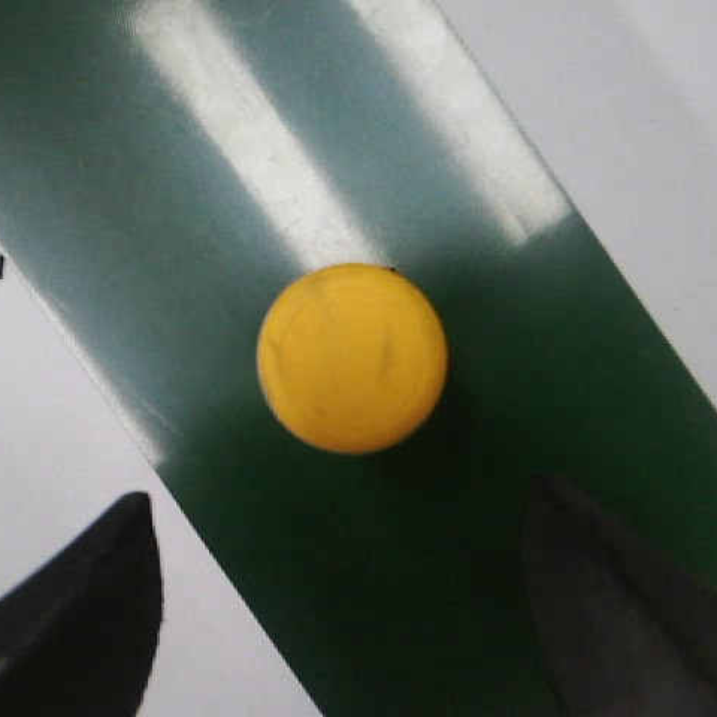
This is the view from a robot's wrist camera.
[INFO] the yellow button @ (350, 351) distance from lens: 13.0 centimeters.
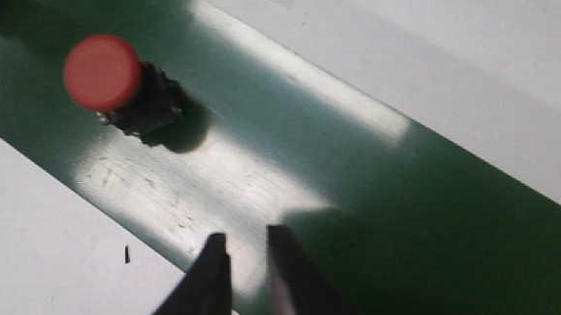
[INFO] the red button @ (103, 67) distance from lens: 21.6 centimeters.
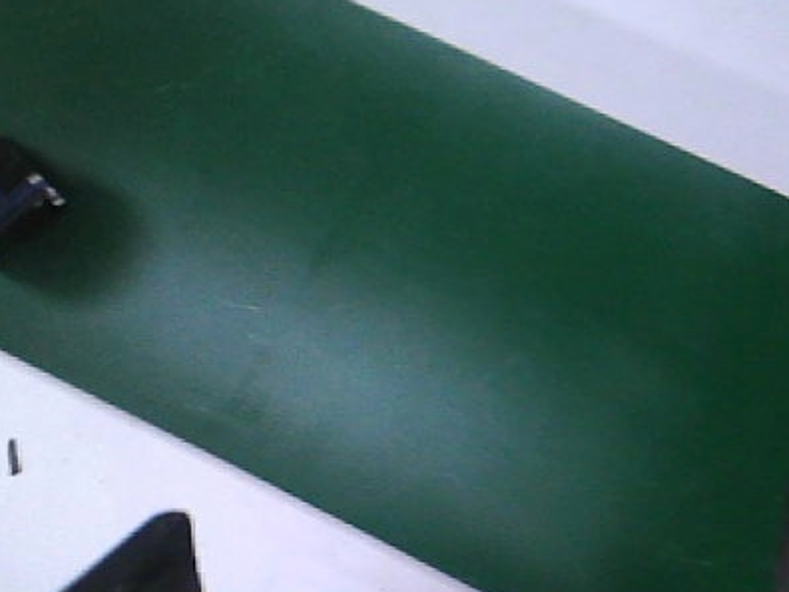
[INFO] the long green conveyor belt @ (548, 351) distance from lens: 29.2 centimeters.
